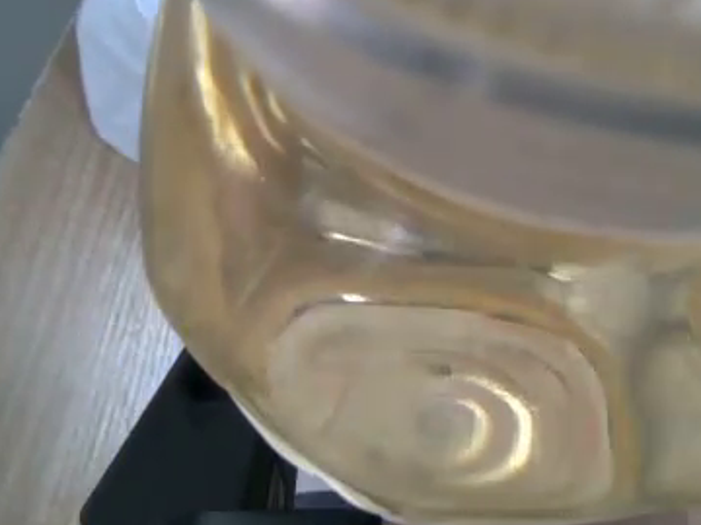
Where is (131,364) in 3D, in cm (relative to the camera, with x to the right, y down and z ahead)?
(-8.1, 3.8, 25.1)

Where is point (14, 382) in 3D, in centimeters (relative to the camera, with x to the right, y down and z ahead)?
(-11.0, 3.9, 22.6)

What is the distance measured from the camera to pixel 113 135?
0.28 m

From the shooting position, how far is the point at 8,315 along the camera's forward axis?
23.4cm

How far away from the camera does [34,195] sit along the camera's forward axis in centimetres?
25.7

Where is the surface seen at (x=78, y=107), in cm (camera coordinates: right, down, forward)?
(-11.6, -6.7, 28.7)

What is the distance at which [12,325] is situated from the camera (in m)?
0.23

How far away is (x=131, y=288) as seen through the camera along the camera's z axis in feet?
0.87

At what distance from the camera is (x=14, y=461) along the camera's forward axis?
217 mm

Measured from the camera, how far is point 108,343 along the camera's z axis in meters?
0.25

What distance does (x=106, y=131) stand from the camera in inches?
11.14

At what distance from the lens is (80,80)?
0.954 feet
